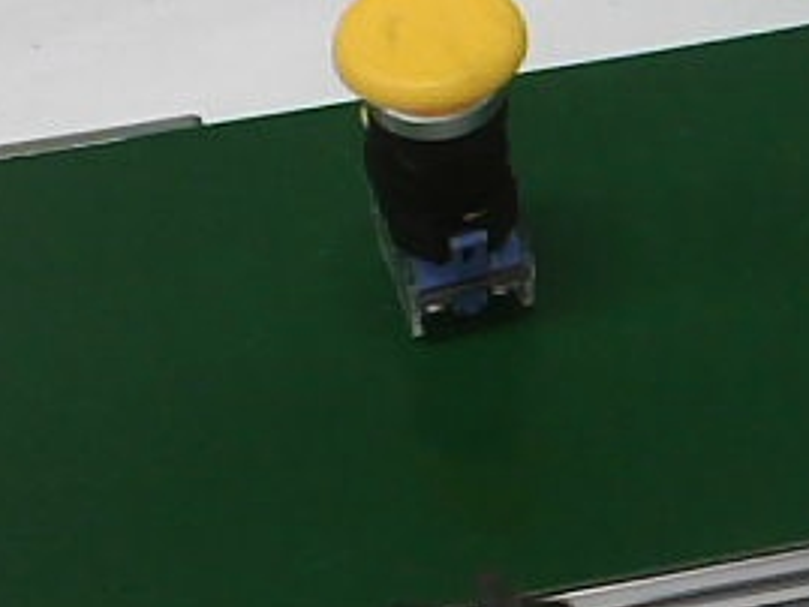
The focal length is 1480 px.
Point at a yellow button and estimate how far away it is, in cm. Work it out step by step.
Location: (434, 40)
Opposite edges: (335, 45), (524, 45)
Size in pixels = 524 - 335 = 189 px
Actual size ~ 3.6 cm
Distance from the camera = focal length * actual size / size in pixels = 1480 * 3.6 / 189 = 28.2 cm
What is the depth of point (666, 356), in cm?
32.9
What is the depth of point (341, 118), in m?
0.381
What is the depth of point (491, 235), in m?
0.318
